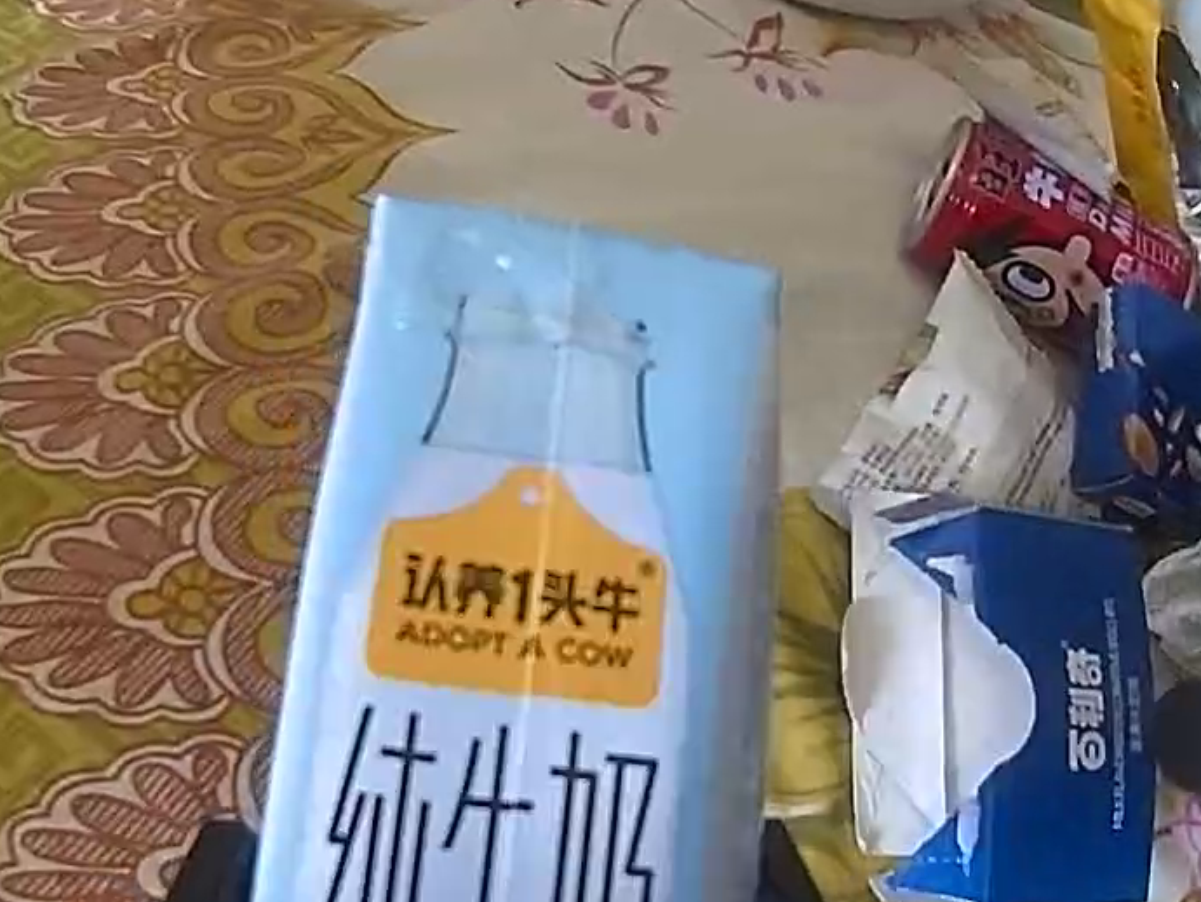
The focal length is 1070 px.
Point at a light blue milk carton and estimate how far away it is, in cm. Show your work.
Location: (519, 744)
Edge pixels: (275, 752), (761, 806)
Span in pixels = sqrt((761 - 275)**2 + (806 - 752)**2) = 489 px
Actual span ~ 4.6 cm
Depth = focal length * actual span / span in pixels = 1070 * 4.6 / 489 = 10.1 cm
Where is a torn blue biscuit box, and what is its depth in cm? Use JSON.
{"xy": [993, 634], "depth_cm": 20.9}
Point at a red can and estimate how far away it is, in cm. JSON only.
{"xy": [1003, 202], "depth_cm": 26.6}
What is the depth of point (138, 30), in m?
0.304
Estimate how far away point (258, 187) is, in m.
0.278
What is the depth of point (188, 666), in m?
0.216
